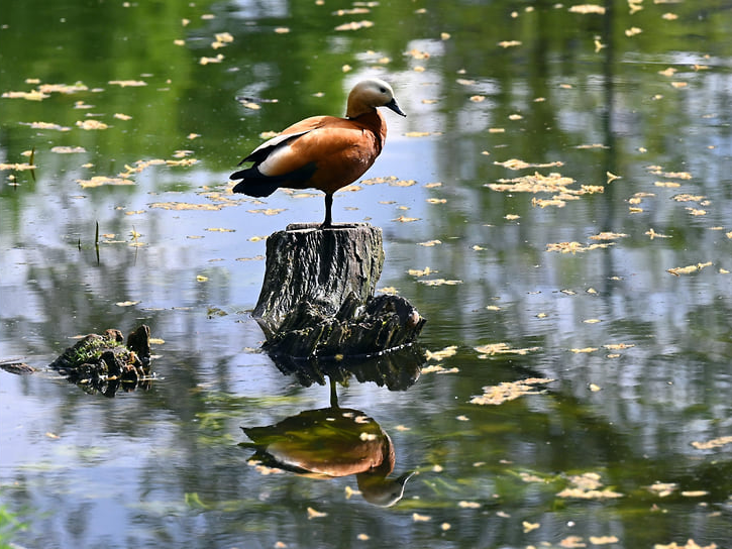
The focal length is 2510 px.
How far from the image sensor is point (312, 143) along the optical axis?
45.9 feet

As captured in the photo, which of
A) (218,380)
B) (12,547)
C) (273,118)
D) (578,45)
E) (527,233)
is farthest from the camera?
(578,45)

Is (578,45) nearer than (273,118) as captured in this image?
No

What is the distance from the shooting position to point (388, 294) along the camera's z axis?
14.1 meters

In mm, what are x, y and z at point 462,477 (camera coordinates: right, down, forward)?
(430, 902, 11107)

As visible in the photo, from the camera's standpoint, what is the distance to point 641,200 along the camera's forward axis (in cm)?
1894

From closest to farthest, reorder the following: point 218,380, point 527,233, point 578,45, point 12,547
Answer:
point 12,547 < point 218,380 < point 527,233 < point 578,45

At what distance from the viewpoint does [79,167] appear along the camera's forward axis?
21.0 metres

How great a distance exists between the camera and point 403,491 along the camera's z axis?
1086 cm

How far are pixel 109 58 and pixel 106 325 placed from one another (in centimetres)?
1334

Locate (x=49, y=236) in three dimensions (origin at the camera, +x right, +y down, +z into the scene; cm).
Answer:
(-228, -27, 1811)

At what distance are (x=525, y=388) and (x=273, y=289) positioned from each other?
8.12 feet

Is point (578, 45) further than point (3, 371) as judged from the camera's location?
Yes

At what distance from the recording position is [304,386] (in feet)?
43.5

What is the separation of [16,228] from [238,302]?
3.31m

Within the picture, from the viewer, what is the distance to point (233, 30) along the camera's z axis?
29.8 meters

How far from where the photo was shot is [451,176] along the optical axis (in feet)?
66.4

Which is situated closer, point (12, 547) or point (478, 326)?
point (12, 547)

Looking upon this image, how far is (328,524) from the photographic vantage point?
10.3 m

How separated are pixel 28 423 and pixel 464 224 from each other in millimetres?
6299

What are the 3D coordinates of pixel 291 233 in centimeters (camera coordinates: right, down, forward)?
(-44, -24, 1464)

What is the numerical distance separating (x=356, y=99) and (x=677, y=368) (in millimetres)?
2454

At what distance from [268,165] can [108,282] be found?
270cm
